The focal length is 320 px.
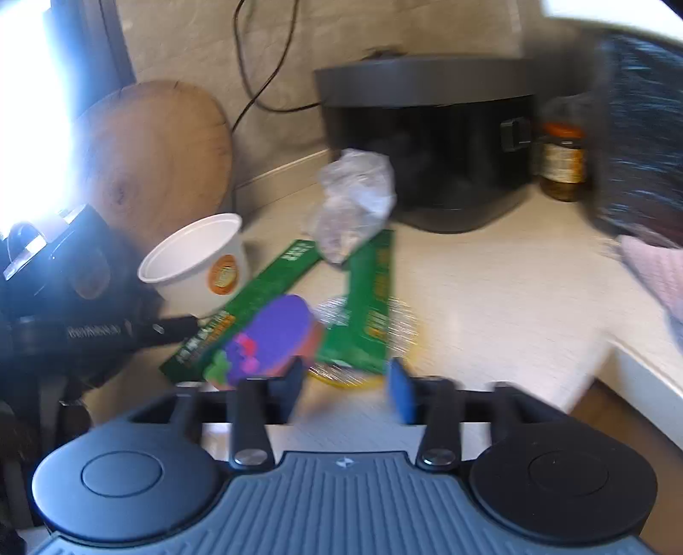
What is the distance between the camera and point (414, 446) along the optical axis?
0.660 ft

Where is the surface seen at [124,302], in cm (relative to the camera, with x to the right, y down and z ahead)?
(-25.4, 1.0, 30.1)

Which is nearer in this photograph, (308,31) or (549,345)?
(549,345)

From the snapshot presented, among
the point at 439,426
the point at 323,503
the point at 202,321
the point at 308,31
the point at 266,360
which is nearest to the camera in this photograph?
the point at 323,503

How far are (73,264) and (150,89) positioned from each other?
301mm

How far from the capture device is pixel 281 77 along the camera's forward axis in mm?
486

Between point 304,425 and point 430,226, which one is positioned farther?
point 430,226

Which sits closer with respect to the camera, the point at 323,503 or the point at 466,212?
the point at 323,503

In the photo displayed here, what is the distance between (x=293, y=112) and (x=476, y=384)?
1.822ft

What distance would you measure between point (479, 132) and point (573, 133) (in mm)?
194

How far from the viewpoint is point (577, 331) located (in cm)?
23.4

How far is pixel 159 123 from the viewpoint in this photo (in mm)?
360

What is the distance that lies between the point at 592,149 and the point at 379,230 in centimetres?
35.5

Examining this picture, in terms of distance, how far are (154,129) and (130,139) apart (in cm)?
4.2

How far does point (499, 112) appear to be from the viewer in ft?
0.940

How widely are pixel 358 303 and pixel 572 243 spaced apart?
11.50 inches

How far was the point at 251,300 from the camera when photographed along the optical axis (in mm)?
340

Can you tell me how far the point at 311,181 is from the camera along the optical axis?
0.615m

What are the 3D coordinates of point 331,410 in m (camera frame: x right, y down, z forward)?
(-0.012, 0.091, 0.239)

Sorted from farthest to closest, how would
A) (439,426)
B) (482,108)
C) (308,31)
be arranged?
(308,31) > (482,108) > (439,426)

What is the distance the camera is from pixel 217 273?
0.327 meters

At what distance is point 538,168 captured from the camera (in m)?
0.394

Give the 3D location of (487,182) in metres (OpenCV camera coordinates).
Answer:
(0.166, -0.132, 0.336)
